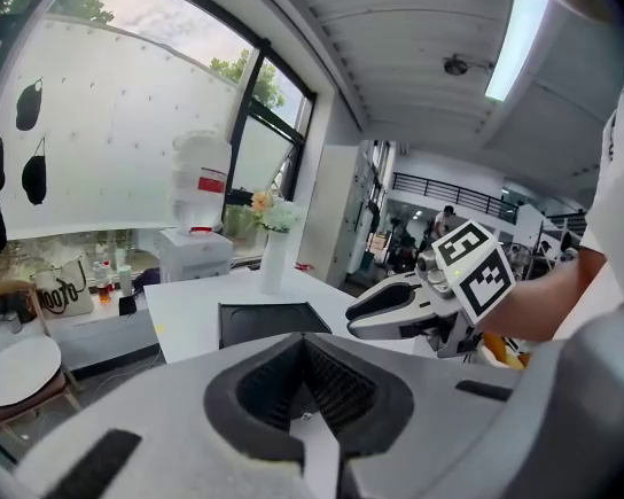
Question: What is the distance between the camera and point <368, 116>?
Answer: 8.1 ft

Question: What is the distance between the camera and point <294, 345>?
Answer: 0.3 ft

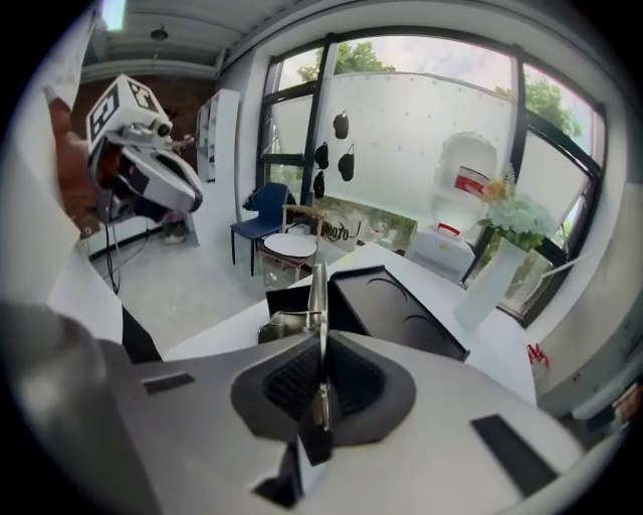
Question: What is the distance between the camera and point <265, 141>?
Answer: 5.5 ft

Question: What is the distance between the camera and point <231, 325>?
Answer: 0.8 ft

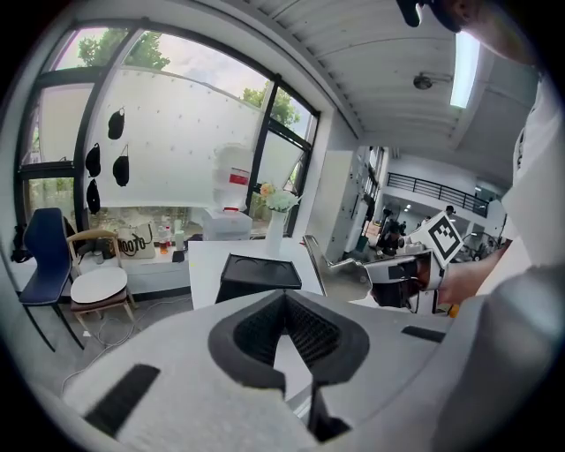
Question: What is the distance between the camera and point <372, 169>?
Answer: 14.6 ft

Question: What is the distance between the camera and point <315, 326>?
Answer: 0.2 ft

